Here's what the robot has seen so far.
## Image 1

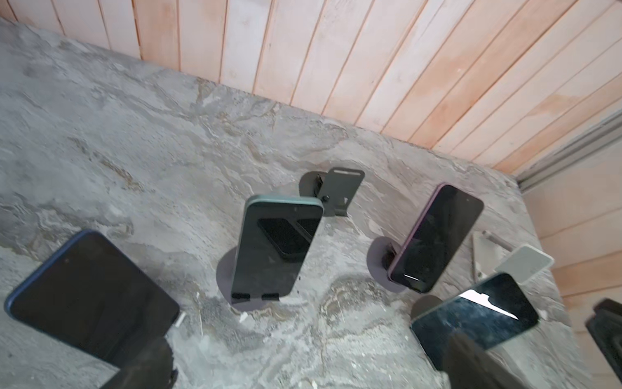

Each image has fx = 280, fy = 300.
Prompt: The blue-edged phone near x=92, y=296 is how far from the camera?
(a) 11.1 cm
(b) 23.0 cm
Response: (b) 23.0 cm

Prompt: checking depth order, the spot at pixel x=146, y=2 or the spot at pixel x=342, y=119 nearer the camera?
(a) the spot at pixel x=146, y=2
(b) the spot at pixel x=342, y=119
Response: (a) the spot at pixel x=146, y=2

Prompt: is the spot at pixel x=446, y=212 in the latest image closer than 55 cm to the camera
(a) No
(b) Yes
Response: (b) Yes

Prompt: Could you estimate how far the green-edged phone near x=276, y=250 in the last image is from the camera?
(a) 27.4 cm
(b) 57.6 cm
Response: (a) 27.4 cm

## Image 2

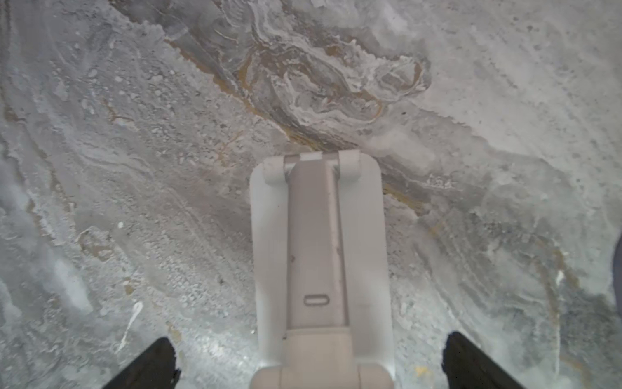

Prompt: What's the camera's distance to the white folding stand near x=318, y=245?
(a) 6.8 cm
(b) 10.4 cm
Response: (b) 10.4 cm

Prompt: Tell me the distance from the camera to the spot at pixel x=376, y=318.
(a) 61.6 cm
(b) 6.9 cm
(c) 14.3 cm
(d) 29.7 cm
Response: (c) 14.3 cm

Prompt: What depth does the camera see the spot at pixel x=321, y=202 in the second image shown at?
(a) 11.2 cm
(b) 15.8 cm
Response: (a) 11.2 cm

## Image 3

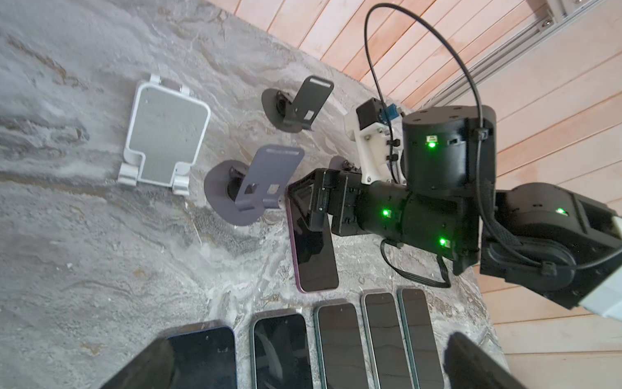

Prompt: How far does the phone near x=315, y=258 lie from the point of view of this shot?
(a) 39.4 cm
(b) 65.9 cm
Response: (a) 39.4 cm

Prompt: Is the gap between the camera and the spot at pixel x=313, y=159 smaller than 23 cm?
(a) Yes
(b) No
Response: (b) No

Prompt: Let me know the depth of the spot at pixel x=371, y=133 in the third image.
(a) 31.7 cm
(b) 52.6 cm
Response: (a) 31.7 cm

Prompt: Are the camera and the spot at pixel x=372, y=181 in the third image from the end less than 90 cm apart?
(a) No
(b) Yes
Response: (b) Yes

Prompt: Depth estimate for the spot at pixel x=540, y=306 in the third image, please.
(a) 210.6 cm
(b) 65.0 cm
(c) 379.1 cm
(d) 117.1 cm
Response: (b) 65.0 cm

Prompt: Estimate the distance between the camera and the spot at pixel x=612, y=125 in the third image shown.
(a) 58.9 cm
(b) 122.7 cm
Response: (a) 58.9 cm

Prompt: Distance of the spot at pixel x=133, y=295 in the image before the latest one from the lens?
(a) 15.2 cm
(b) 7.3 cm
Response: (a) 15.2 cm

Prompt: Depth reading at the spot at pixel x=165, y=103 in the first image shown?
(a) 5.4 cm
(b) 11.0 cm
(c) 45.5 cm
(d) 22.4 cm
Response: (c) 45.5 cm

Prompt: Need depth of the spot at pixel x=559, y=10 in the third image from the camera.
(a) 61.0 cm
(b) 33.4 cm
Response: (a) 61.0 cm

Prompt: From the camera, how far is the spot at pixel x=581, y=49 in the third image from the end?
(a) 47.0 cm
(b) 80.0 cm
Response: (a) 47.0 cm

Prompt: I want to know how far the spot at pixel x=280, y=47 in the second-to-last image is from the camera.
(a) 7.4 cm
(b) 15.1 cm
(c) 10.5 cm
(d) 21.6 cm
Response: (b) 15.1 cm

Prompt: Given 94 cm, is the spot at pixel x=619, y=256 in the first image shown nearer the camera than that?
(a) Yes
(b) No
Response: (a) Yes

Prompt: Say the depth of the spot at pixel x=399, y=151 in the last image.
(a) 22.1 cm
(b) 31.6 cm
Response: (b) 31.6 cm

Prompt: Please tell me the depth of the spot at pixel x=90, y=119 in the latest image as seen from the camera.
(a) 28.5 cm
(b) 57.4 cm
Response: (a) 28.5 cm

